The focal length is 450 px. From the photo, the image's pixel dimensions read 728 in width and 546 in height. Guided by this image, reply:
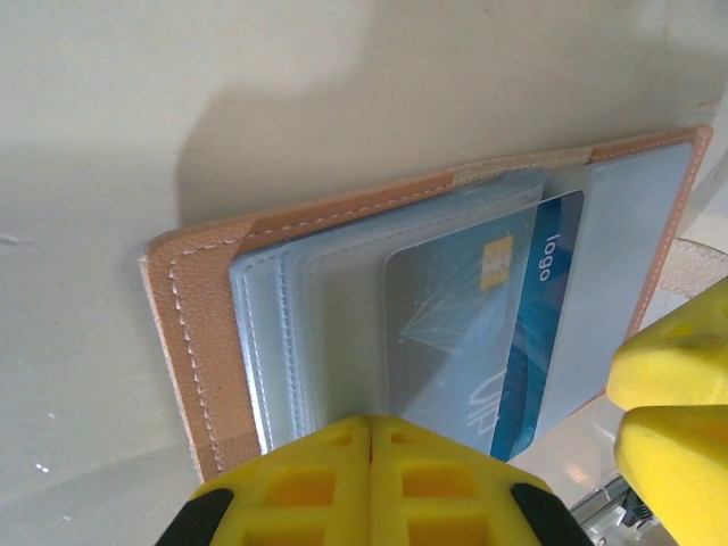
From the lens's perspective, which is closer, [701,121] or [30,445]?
[30,445]

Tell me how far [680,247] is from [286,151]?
164 mm

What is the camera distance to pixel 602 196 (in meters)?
0.108

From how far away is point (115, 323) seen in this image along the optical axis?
0.226 feet

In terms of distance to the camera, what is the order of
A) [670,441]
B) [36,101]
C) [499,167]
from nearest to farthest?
[36,101] → [670,441] → [499,167]

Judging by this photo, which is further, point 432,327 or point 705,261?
point 705,261

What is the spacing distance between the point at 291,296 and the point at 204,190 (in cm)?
2.1

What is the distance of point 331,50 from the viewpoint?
2.72 inches

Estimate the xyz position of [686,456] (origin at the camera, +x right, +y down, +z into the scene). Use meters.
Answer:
(0.053, 0.030, 0.073)

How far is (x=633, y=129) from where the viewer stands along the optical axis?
123mm

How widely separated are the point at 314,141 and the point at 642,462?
8.2 cm

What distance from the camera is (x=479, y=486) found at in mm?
64

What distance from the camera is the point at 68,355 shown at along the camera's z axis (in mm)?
67

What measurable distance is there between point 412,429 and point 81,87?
0.074 metres

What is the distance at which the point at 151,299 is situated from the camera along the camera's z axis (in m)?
0.067

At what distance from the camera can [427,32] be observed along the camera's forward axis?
7.6 cm

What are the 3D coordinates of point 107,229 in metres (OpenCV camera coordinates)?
(-0.036, -0.006, 0.063)
